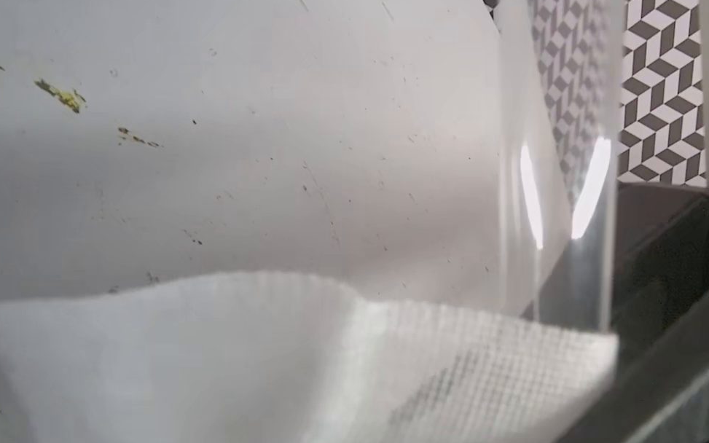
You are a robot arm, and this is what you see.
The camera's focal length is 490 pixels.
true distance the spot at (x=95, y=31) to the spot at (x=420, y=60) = 26.0 cm.
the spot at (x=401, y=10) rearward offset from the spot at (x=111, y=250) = 24.2 cm.
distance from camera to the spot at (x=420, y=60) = 45.8 cm.
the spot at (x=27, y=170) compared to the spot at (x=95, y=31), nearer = The spot at (x=27, y=170).
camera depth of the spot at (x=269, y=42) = 33.9 cm.
